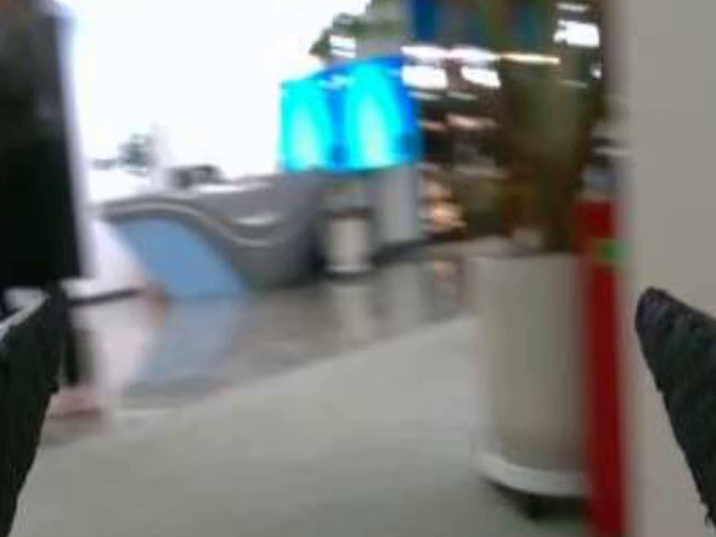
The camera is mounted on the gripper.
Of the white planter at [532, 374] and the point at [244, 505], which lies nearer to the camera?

the white planter at [532, 374]

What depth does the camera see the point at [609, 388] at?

approximately 1.45 m

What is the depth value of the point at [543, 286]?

approximately 1.55 m

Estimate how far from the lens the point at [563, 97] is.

approximately 1.68 m

